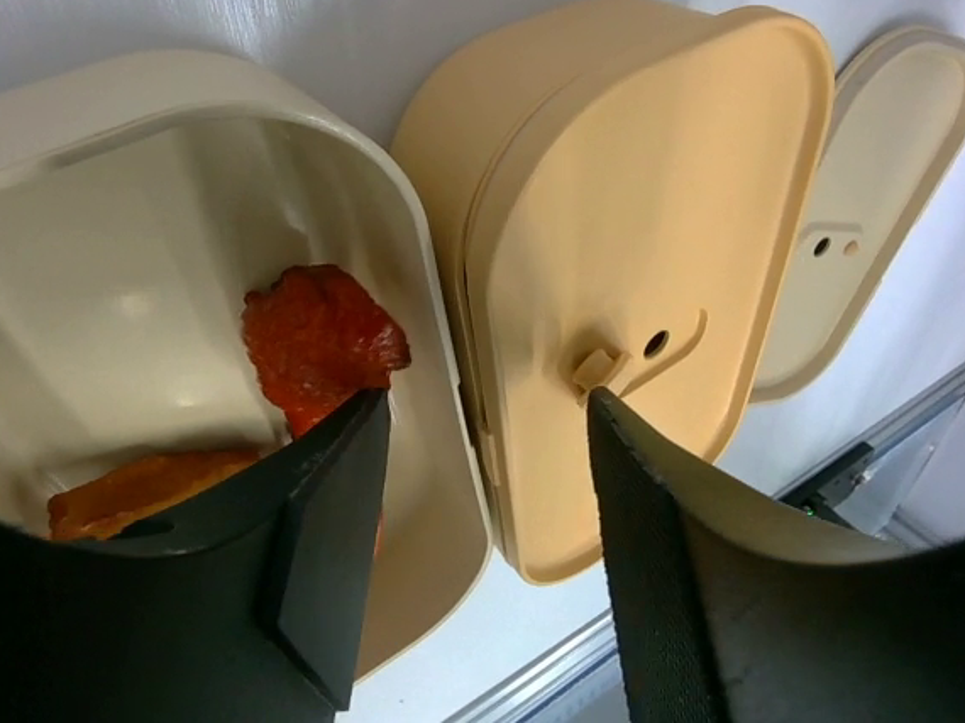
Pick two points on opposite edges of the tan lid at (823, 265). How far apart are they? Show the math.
Physical span ≈ 18.6 cm
Endpoints: (757, 400), (940, 32)
Span in pixels = √((940 - 757)² + (400 - 32)²) = 411 px
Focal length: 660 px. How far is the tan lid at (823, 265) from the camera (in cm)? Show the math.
Depth = focal length × physical span / span in pixels = 660 × 18.6 / 411 = 29.9 cm
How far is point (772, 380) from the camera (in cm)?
35.6
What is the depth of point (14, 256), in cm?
12.6
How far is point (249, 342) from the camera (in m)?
0.15
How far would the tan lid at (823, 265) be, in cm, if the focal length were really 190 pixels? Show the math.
Depth = focal length × physical span / span in pixels = 190 × 18.6 / 411 = 8.6 cm
